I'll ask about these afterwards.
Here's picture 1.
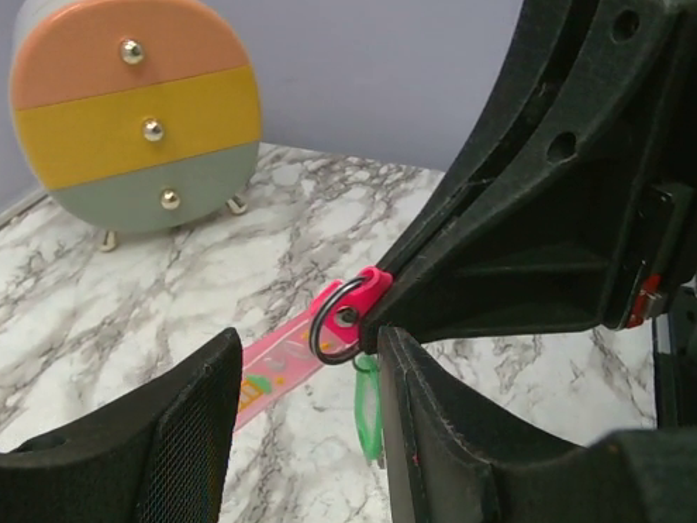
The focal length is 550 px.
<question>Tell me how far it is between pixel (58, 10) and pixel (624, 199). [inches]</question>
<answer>Looks like 18.8in.</answer>
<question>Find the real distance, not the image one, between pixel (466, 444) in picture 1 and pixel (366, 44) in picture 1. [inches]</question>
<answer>It comes to 27.7in.</answer>
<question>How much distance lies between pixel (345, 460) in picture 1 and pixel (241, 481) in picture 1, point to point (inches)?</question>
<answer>Approximately 3.0in.</answer>
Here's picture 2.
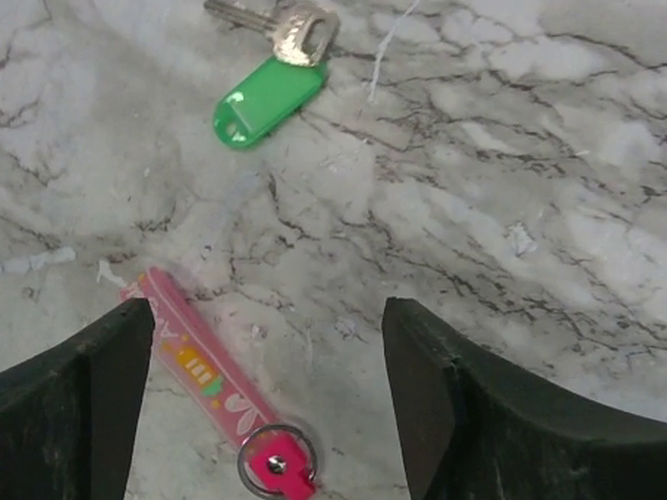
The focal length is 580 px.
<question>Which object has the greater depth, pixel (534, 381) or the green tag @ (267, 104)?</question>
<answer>The green tag @ (267, 104) is deeper.</answer>
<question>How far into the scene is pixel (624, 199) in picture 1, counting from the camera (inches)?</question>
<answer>It's 6.4in away.</answer>
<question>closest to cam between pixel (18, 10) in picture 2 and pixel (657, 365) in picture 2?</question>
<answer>Looks like pixel (657, 365) in picture 2.</answer>
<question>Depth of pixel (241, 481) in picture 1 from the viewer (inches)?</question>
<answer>Somewhere near 15.3in.</answer>
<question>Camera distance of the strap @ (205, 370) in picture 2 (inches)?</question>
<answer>Its depth is about 8.3in.</answer>
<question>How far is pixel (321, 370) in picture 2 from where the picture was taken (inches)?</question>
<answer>Around 8.5in.</answer>
